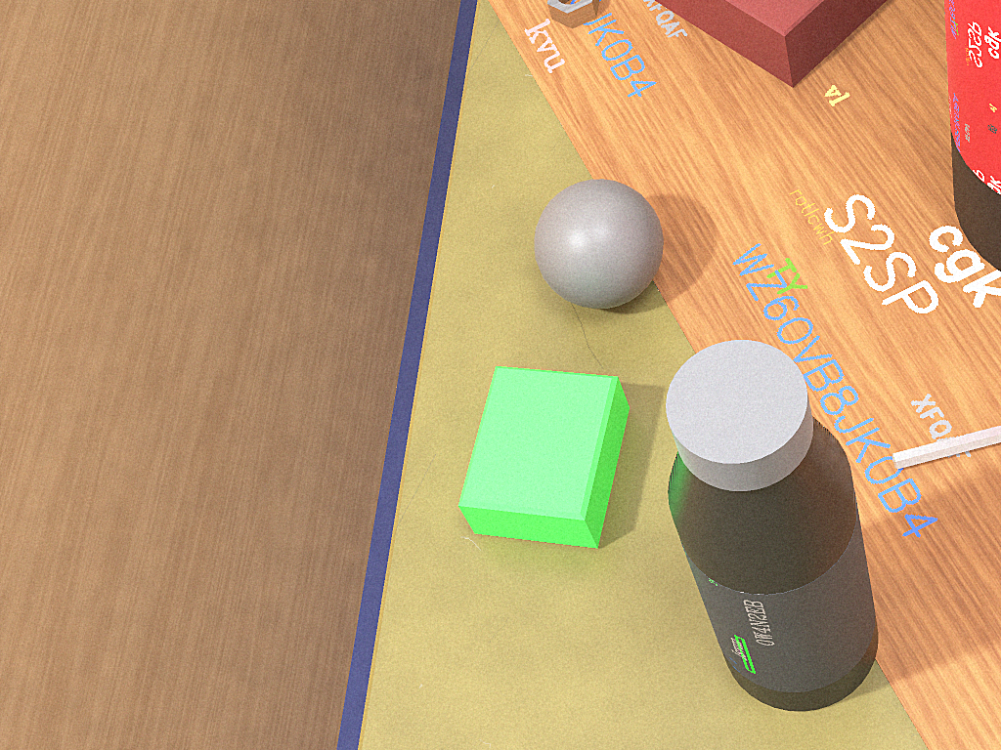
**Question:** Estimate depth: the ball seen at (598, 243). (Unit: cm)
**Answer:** 52.5

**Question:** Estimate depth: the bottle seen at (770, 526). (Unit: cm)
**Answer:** 38.9

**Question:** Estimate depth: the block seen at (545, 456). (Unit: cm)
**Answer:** 51.1

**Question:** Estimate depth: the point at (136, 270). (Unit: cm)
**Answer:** 108.6

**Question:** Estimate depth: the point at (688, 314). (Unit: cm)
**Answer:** 54.8

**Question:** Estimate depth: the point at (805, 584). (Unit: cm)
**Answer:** 40.8

